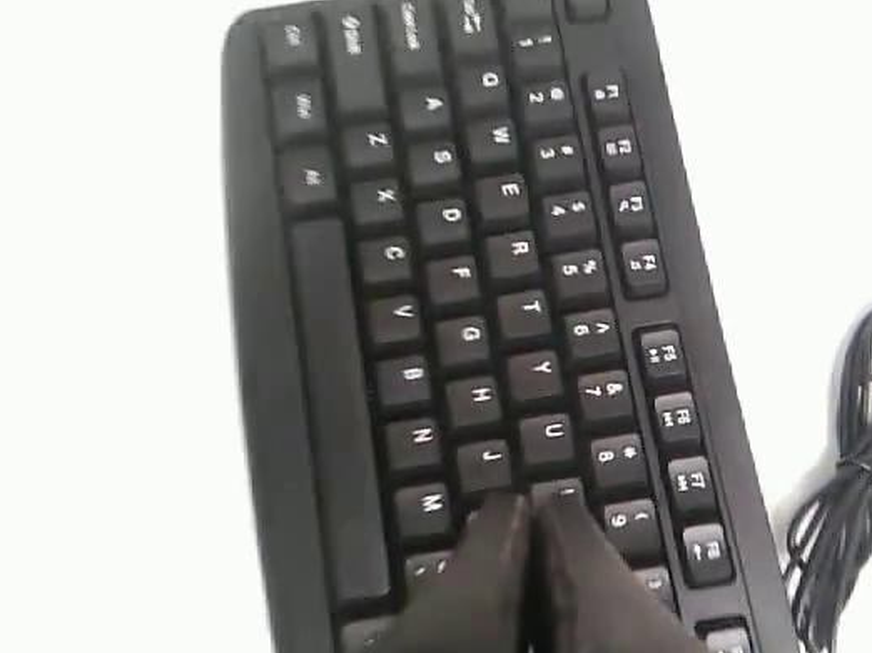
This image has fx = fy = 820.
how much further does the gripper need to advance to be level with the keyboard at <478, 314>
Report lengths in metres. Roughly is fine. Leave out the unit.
0.14
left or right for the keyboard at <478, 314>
left
